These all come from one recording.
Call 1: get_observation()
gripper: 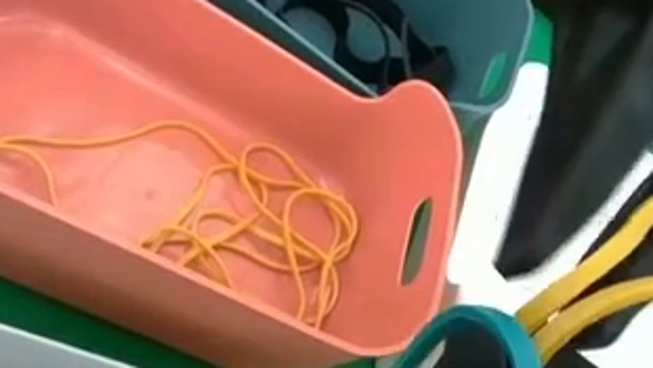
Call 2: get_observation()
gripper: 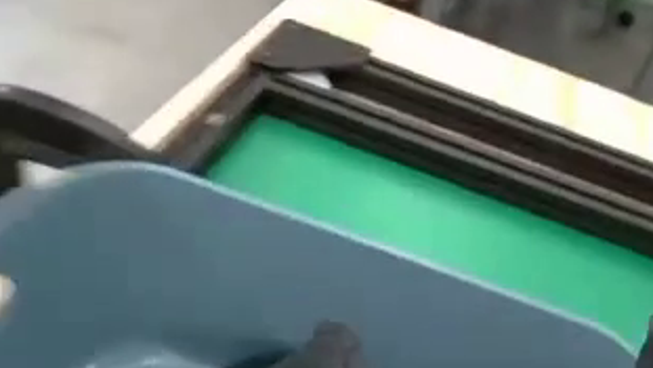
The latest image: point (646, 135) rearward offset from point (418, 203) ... 10.3cm.
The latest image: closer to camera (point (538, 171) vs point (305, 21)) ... Point (538, 171).
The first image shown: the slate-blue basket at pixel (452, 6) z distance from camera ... 42.4cm.
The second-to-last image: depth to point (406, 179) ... 31.6cm.
